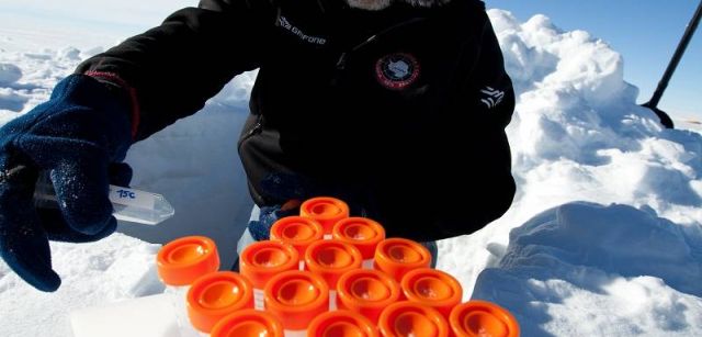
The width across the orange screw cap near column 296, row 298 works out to 3.4 centimetres.
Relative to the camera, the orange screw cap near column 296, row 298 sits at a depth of 28.7 centimetres.
